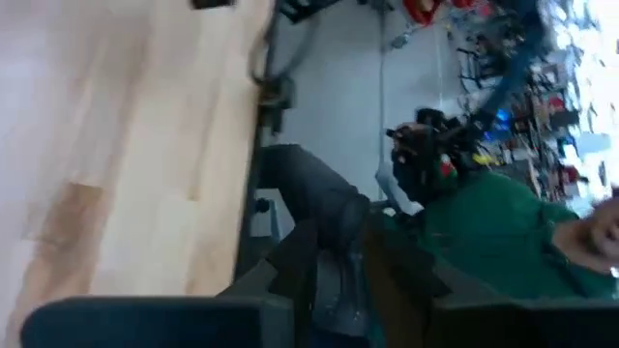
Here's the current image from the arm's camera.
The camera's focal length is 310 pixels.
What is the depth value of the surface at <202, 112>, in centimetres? Roughly 39.9 centimetres from the viewpoint.
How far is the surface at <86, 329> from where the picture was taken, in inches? That's 1.4 inches.
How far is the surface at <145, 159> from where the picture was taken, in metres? About 0.333 metres from the camera.
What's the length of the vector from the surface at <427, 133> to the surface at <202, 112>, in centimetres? 42.5 centimetres
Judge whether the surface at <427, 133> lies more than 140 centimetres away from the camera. no
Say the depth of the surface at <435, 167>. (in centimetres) It's about 61.9 centimetres away.
